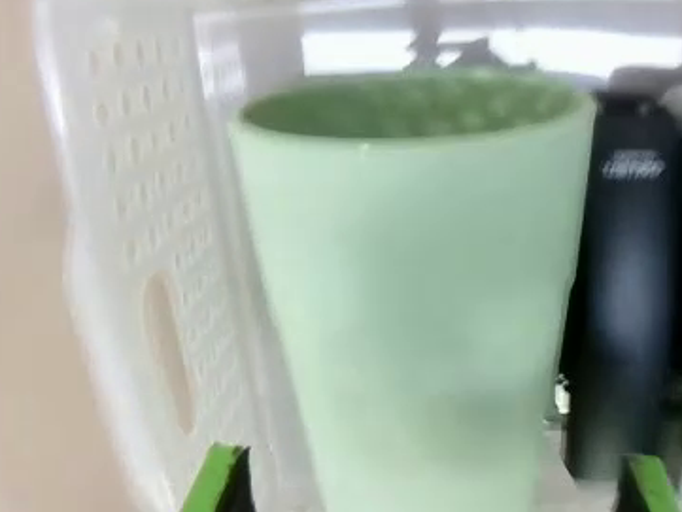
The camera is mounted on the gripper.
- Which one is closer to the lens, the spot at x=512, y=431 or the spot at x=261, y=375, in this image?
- The spot at x=512, y=431
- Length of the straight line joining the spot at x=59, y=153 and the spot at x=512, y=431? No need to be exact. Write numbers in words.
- Eighteen centimetres
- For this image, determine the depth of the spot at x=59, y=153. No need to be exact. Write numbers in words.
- Twenty-three centimetres
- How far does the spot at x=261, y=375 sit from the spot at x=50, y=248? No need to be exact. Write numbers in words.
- Ten centimetres
